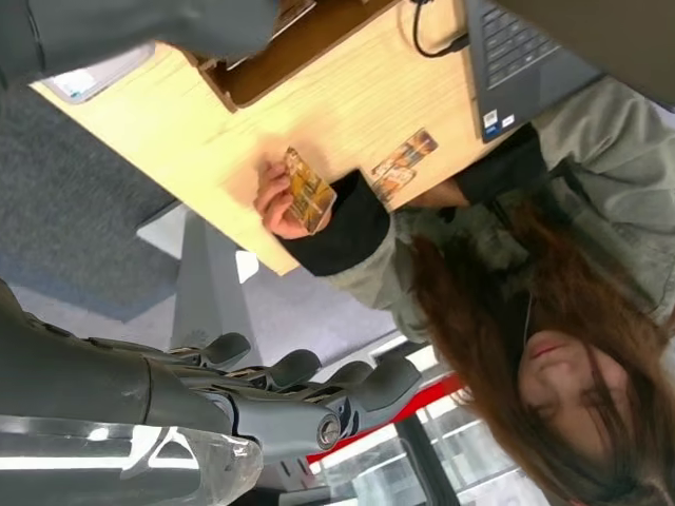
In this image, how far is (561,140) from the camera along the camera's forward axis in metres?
0.71

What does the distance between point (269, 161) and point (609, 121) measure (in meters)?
0.49

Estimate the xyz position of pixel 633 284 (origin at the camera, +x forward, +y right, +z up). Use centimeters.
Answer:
(74.8, 44.6, -4.7)

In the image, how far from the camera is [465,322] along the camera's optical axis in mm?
786

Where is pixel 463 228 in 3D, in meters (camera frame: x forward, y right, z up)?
(0.924, 0.239, 0.048)

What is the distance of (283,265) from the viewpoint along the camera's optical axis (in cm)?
78.4

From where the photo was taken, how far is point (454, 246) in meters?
0.90

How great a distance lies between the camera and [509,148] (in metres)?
0.74

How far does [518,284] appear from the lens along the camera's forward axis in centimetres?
84.7

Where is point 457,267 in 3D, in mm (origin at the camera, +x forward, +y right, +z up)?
(862, 212, -25)

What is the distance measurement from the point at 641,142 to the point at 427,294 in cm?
38.3

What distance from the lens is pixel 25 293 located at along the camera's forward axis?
1731 mm

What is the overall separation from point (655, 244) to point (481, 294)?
0.849 feet

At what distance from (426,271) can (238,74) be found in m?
0.59

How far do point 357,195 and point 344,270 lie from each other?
0.442 feet

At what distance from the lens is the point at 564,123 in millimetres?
703

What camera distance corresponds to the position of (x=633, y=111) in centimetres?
69.4
